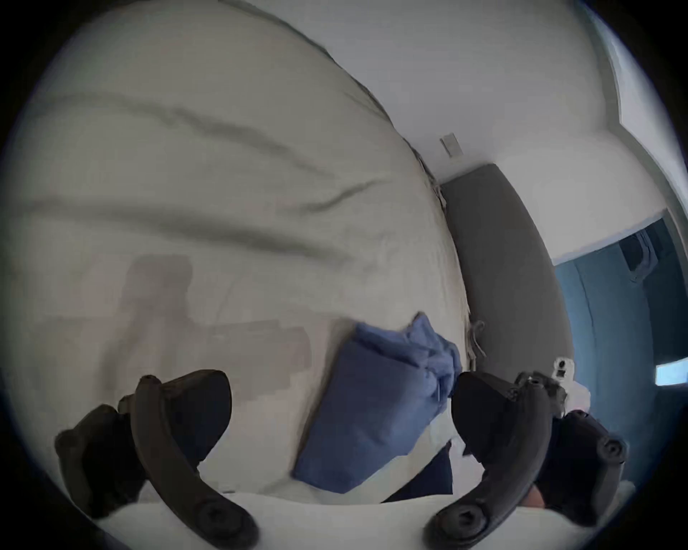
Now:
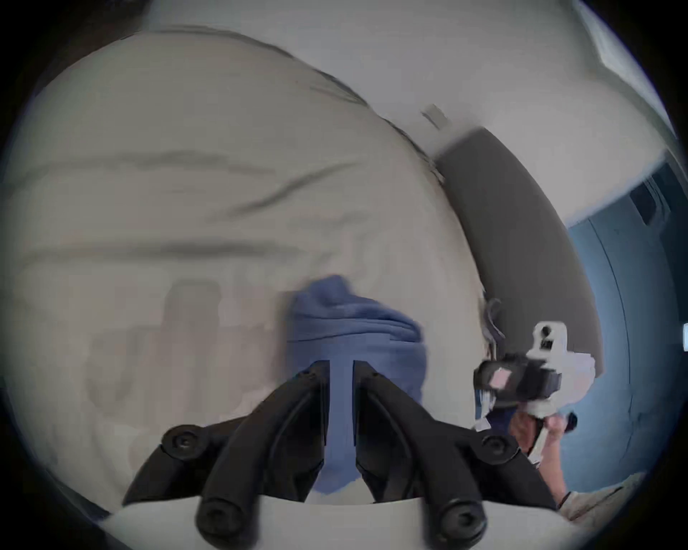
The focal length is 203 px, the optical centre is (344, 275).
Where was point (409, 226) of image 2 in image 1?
[423, 248]
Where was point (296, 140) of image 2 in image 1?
[342, 146]
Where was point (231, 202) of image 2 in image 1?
[293, 197]
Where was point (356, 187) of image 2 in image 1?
[387, 204]
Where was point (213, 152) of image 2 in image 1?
[272, 135]
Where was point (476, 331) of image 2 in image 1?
[463, 353]
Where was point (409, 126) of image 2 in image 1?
[423, 148]
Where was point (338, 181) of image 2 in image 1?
[375, 196]
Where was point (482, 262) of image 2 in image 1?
[472, 289]
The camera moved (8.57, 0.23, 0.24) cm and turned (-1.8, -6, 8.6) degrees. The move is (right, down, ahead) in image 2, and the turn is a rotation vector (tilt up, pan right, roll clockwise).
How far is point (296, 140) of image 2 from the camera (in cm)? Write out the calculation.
In image 1: (342, 146)
Lens distortion: too large to triangulate
Depth by eye ~ 33.2 cm
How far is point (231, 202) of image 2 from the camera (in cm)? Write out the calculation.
In image 1: (293, 197)
Lens distortion: too large to triangulate
Depth by eye ~ 20.5 cm
